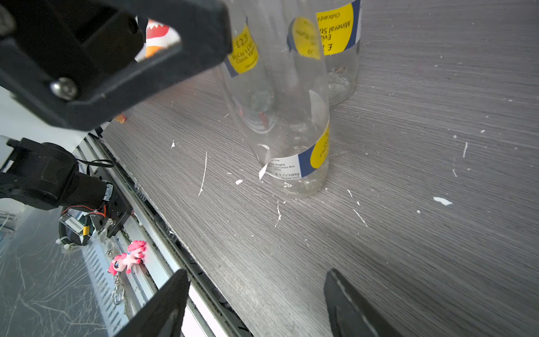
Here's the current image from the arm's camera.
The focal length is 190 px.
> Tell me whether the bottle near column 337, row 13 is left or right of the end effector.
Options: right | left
right
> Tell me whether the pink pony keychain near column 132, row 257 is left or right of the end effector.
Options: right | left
left
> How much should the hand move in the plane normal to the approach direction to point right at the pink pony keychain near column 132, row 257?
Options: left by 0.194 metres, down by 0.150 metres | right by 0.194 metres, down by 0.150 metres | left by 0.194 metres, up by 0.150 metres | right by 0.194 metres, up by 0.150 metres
left by 0.194 metres, down by 0.150 metres
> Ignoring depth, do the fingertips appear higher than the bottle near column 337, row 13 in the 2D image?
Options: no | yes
no
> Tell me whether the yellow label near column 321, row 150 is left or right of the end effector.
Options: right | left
right
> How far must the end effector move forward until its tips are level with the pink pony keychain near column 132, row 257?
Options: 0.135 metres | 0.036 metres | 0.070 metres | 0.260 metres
0.135 metres
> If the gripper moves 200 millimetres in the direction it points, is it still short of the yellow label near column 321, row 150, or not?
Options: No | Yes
No
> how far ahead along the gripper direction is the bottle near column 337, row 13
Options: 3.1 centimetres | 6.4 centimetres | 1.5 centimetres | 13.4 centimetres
13.4 centimetres
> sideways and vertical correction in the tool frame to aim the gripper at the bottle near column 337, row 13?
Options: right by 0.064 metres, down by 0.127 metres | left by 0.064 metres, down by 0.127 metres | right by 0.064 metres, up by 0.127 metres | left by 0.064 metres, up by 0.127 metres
right by 0.064 metres, up by 0.127 metres
